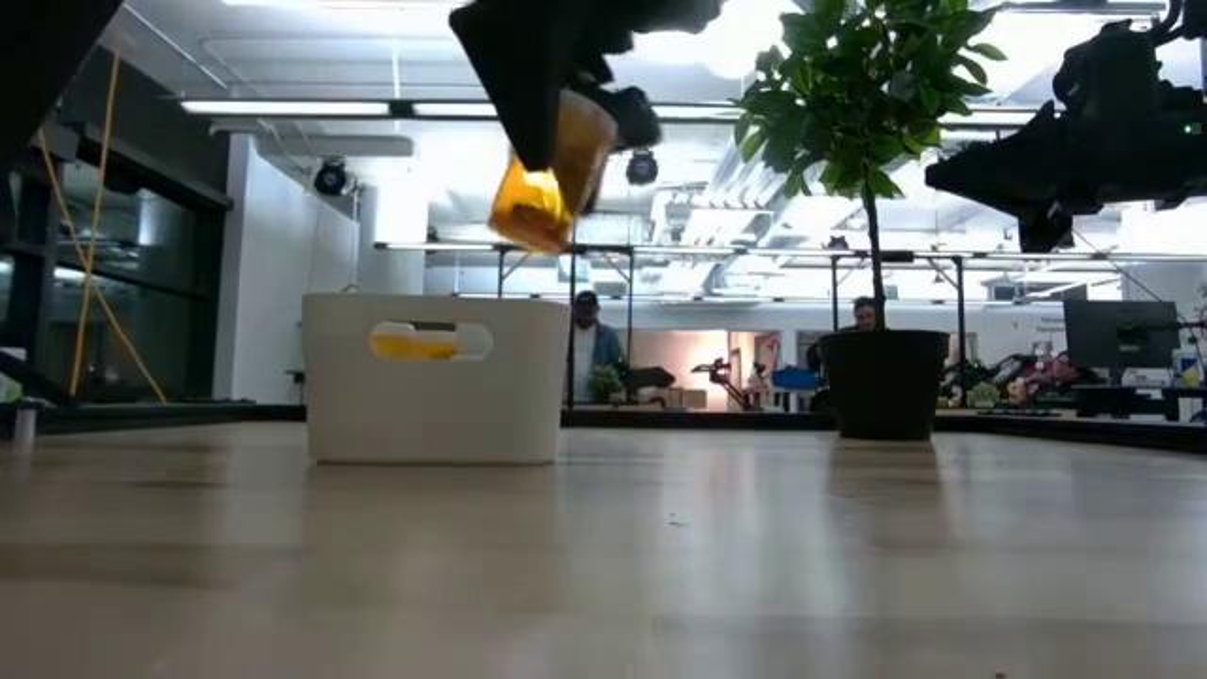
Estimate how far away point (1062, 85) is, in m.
0.437
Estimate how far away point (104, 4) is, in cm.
38.4
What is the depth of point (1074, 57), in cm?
40.6
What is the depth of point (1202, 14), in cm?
39.0
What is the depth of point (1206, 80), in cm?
39.1
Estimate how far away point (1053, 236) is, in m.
0.454
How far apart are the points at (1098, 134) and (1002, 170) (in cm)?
8.4
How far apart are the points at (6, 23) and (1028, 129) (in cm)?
63.0
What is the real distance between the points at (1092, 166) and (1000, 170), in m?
0.051
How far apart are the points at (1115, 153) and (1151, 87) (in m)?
0.035
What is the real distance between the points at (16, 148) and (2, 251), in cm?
6.8
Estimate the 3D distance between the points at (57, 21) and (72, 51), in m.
0.019
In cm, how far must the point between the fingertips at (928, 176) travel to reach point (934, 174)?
0.6
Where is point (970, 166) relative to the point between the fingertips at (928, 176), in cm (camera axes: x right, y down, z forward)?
1.8, -0.1, -2.0
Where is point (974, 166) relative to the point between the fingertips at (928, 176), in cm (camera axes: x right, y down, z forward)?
2.0, -0.1, -2.1
